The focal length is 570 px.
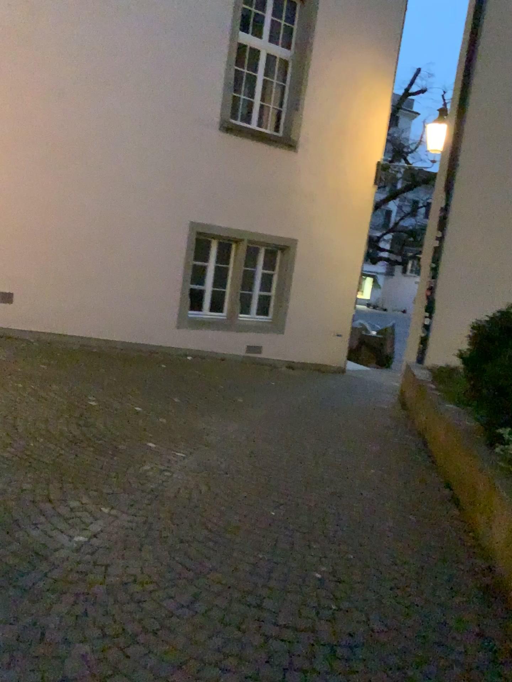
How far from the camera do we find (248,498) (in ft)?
12.2

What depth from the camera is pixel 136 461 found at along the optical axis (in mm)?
4125

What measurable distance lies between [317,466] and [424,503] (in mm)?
899

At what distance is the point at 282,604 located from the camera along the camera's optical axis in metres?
2.51

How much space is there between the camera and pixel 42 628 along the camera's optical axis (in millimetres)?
2176

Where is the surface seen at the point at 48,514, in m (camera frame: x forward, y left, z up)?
(3.09, 1.13, -0.99)

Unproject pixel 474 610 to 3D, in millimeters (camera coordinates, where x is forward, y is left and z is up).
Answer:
(2645, -1026, -1293)

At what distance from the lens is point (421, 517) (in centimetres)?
374

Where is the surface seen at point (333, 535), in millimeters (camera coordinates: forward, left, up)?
(3273, -453, -1168)

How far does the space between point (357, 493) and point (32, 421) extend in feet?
8.33

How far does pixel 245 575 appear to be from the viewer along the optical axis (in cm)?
272

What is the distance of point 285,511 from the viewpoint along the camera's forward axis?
11.6 ft

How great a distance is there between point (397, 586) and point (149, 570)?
1212 millimetres

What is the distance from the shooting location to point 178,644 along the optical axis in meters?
2.18

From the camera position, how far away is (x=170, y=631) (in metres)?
2.25
